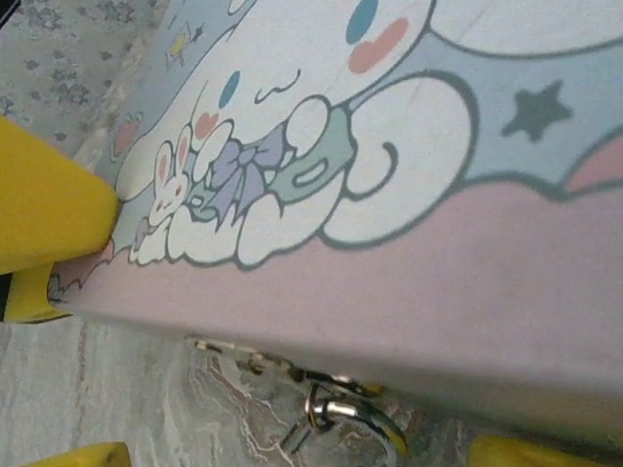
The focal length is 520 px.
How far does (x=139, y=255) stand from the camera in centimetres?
9.7

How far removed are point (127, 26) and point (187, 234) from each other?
66.6 cm

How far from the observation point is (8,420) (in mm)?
358

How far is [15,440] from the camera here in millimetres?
328

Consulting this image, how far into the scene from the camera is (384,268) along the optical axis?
0.049m

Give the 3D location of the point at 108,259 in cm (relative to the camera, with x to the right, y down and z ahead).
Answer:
(-4.4, 0.6, 11.0)

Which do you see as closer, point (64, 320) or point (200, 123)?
point (200, 123)

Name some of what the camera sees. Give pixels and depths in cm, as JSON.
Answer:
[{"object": "tin", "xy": [506, 122], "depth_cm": 4.6}, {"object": "table", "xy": [199, 454], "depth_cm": 18.1}]

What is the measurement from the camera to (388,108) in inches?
2.35

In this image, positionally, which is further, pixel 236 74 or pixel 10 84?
pixel 10 84

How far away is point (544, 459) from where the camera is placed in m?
0.079

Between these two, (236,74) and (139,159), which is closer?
(236,74)

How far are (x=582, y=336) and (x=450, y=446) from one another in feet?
0.305

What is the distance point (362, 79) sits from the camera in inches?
2.63

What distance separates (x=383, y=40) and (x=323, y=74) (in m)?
0.011

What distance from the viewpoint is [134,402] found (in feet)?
0.764

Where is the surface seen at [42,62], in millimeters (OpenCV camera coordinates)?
(-321, -204, 619)

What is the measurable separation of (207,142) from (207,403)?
12.6 centimetres
